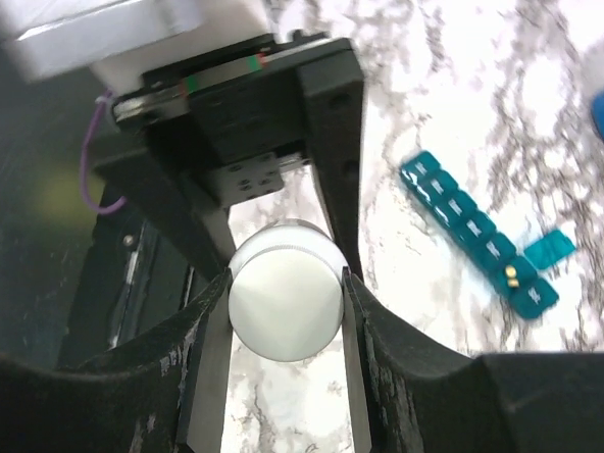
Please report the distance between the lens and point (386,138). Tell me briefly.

Roughly 472 millimeters from the viewpoint.

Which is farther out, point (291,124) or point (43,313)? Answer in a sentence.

The farther one is point (43,313).

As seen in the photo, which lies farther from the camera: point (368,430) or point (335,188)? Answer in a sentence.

Point (335,188) is deeper.

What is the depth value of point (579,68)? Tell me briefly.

Maybe 473 millimeters.

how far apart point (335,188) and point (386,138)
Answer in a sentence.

It's about 331 millimeters.

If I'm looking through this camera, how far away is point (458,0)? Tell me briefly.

Approximately 521 millimeters.

